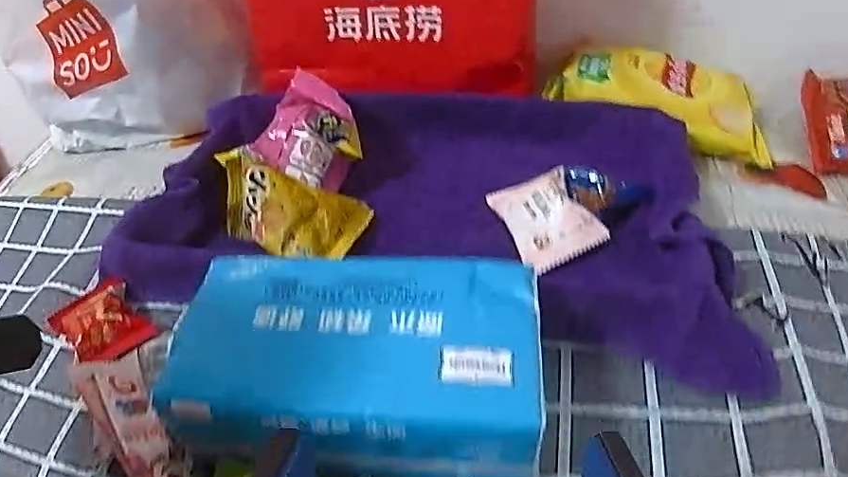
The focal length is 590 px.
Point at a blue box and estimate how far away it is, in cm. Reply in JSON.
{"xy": [357, 363], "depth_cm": 21.6}
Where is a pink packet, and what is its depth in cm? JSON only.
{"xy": [308, 132], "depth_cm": 34.9}
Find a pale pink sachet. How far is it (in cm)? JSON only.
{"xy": [547, 216], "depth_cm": 33.4}
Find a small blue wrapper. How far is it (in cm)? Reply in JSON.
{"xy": [593, 189], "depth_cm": 36.0}
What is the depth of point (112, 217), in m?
0.38
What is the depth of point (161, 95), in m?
0.44
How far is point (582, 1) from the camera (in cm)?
47.3
